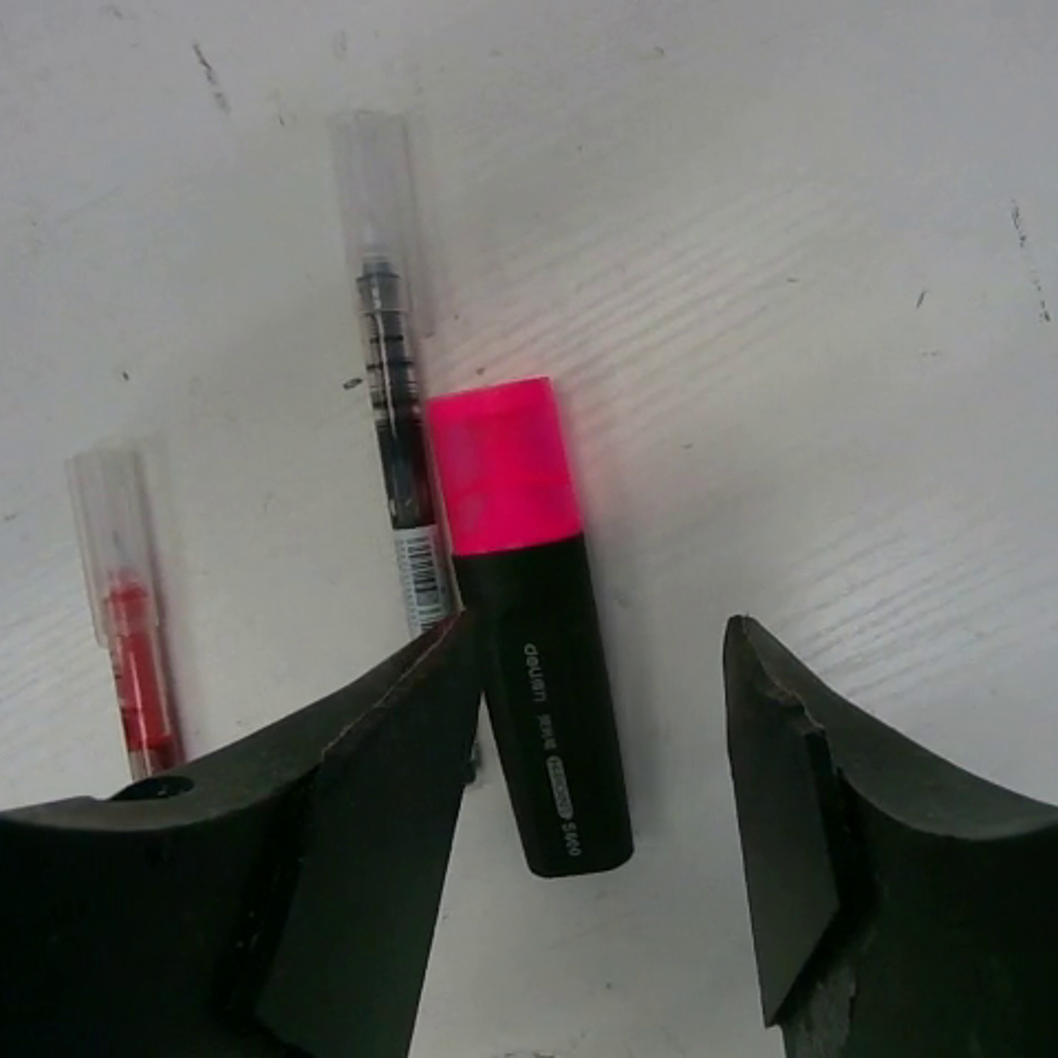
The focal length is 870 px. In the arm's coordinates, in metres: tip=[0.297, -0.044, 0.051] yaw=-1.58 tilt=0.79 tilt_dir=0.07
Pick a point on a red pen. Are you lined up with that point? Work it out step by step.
Red pen: pixel (104, 474)
Where the gripper would land if lowered vertically: (622, 600)
Offset right in the image ≈ -0.116 m
Offset up in the image ≈ 0.026 m
Image right, in the arm's axes = (cos(yaw), sin(yaw)) = (cos(-1.58), sin(-1.58)) = (-0.009, -1.000)
Image up, in the arm's axes = (-sin(yaw), cos(yaw)) = (1.000, -0.009)
Move = offset right × image right + offset up × image up = -0.116 × (-0.009, -1.000) + 0.026 × (1.000, -0.009) = (0.027, 0.116) m
Goal = tip + move = (0.297, -0.044) + (0.027, 0.116) = (0.324, 0.072) m
Length of the move = √(0.027² + 0.116²) = 0.119 m
Lined up (within 0.02 m)? 0.119 ≥ 0.02, so no
